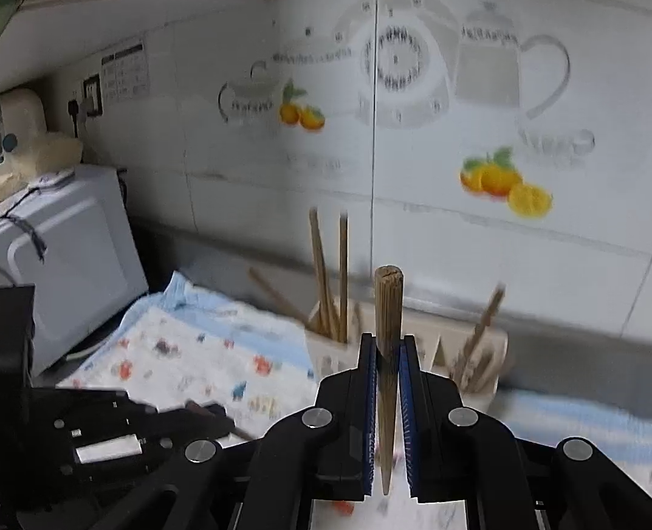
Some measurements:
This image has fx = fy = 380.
Guess how far the point at <517, 146> is from the lens.
Answer: approximately 31.6cm
Guess how far the point at <245, 228> is from the lens.
Answer: approximately 56.3cm
Guess how far the point at <441, 356> is from the lens.
Answer: approximately 37.4cm
Guess how far the point at <375, 260> is from the lens.
Answer: approximately 47.1cm
Guess how far the point at <329, 371> is from the lens.
Answer: approximately 38.0cm
Guess how far the point at <138, 496> is from the lens.
Answer: approximately 5.6cm
How far into the scene is the point at <637, 103>, counting from the camera?
Answer: approximately 22.9cm
